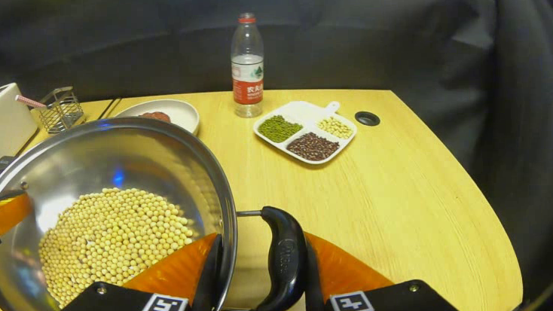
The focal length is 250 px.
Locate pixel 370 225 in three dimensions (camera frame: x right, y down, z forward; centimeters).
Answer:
(12.4, 10.5, 28.8)

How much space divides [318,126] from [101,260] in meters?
0.402

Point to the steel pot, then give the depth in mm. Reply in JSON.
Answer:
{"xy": [108, 162], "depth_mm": 219}

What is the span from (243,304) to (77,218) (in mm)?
205

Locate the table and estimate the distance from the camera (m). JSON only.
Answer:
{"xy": [410, 199], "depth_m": 0.318}

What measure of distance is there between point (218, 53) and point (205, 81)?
0.280 ft

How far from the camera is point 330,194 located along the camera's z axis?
1.088 feet

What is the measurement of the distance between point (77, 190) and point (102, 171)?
0.152 feet

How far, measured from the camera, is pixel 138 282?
0.249 ft

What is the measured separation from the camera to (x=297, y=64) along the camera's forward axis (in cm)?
53.1

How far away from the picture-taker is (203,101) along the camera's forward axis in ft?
1.723

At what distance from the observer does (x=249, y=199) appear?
0.324 m

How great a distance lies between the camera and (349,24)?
0.464 metres

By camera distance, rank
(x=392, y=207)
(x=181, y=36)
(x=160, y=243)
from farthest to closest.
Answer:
(x=181, y=36) > (x=392, y=207) > (x=160, y=243)

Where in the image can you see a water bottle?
[246,59]

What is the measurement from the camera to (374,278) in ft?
0.280

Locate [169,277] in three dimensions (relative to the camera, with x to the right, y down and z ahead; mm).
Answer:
(-44, 62, 86)

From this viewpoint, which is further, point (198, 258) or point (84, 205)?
point (84, 205)

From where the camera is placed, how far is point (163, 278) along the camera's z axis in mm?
84

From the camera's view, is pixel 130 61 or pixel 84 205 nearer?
pixel 84 205
